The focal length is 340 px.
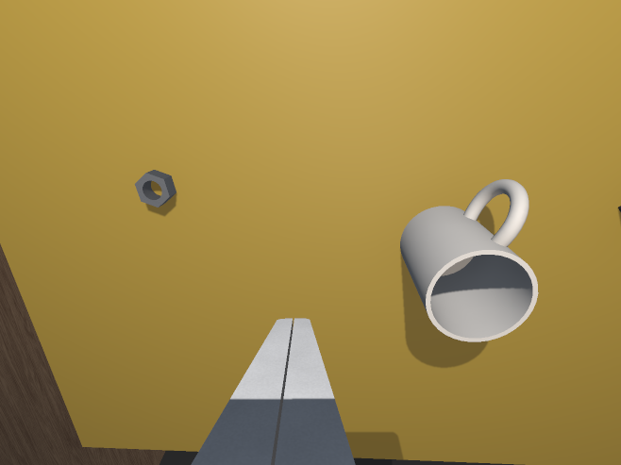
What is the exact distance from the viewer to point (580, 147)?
253 millimetres

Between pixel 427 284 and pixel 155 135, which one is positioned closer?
pixel 427 284

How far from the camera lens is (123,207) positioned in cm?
29.4

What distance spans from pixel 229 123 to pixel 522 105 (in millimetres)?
218

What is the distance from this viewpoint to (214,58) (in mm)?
246

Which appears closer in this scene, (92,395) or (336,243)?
(336,243)

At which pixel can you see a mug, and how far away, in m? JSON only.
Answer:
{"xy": [475, 282], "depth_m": 0.268}

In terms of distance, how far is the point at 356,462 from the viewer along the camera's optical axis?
61.0 cm

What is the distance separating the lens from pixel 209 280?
0.317m

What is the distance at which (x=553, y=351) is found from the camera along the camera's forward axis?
322mm

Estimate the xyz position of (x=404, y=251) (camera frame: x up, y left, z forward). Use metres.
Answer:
(-0.015, -0.076, 0.274)

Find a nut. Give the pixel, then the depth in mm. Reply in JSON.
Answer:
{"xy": [148, 190], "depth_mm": 281}

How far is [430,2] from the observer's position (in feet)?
0.737

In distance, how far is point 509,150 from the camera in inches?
10.12

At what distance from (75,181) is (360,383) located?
330mm

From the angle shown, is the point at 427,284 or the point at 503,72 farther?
the point at 503,72

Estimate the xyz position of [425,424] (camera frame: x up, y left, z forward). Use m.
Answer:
(-0.208, -0.124, 0.367)

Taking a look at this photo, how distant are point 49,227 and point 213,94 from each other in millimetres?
201

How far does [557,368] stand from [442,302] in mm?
174
